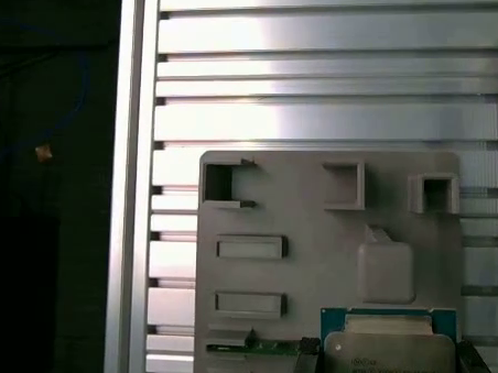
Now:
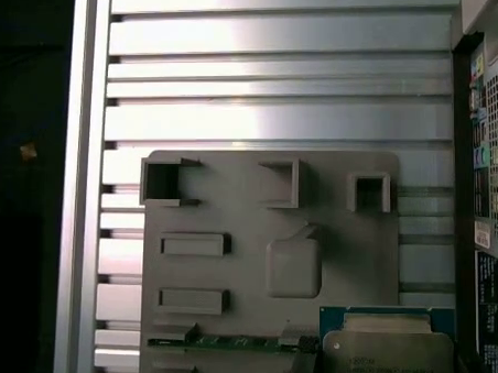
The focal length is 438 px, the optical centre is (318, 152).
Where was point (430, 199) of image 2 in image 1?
[492, 200]
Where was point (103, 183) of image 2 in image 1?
[152, 184]
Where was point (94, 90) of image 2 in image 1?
[143, 89]
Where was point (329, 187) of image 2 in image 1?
[389, 188]
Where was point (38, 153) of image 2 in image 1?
[53, 154]
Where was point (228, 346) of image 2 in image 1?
[288, 351]
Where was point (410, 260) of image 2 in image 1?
[472, 262]
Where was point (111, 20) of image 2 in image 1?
[160, 17]
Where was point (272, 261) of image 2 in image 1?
[367, 266]
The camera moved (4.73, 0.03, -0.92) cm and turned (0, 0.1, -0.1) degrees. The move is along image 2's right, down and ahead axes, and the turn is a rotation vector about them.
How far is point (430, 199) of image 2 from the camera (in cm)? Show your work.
Match in image 1: (492, 200)
Lens distortion: small
Corrected for the turn = (492, 200) rotated by (0, -0.1, 0.1) degrees = (491, 200)
Disparity in x = 491 - 430 = 61 px
Pixels from centre = 491 - 318 = 173 px
Depth = (focal length * move right - pixels from centre * move ahead) / disparity = (438 * 4.73 - 173 * (-0.92)) / 61 = (2071.74 - (-159.16)) / 61 = 2230.9 / 61 = 36.6 cm
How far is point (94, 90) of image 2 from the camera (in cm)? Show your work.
Match in image 1: (143, 89)
Lens distortion: small
Corrected for the turn = (143, 89) rotated by (0, -0.1, 0.1) degrees = (142, 89)
Disparity in x = 142 - 94 = 48 px
Pixels from centre = 142 - 318 = -176 px
Depth = (focal length * move right - pixels from centre * move ahead) / disparity = (438 * 4.73 - (-176) * (-0.92)) / 48 = (2071.74 - 161.92) / 48 = 1909.82 / 48 = 39.8 cm
